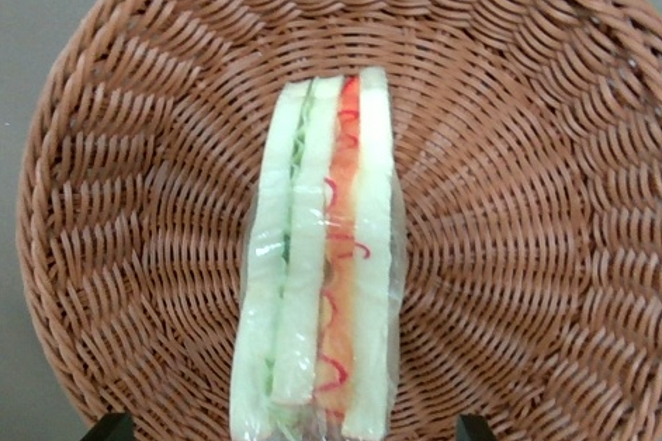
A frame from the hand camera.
Which way, up or down in the image, would the sandwich @ (316, 278) have to slide to end up at the basket @ (561, 173)?
Answer: up
If you use the basket @ (561, 173) as a reference, is the sandwich @ (316, 278) on the left or the right in the photo?
Answer: left
